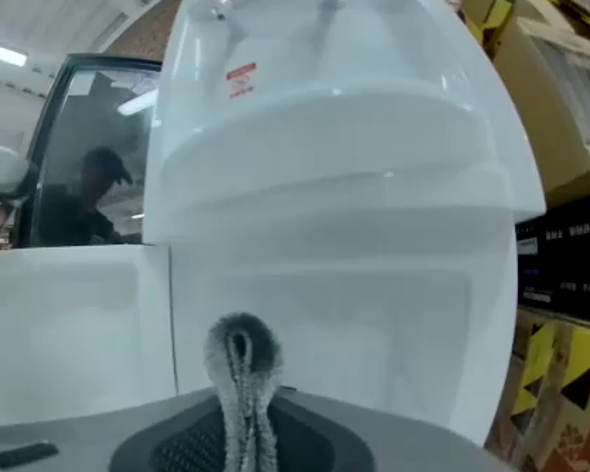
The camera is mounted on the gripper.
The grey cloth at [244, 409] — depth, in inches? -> 2.7 inches
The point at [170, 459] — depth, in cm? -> 3.7 centimeters
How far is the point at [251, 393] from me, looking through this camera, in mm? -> 74 millimeters
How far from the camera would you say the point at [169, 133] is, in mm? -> 186 millimeters
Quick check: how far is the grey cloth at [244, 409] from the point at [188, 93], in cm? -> 28.8 centimeters
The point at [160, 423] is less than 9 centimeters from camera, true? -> yes
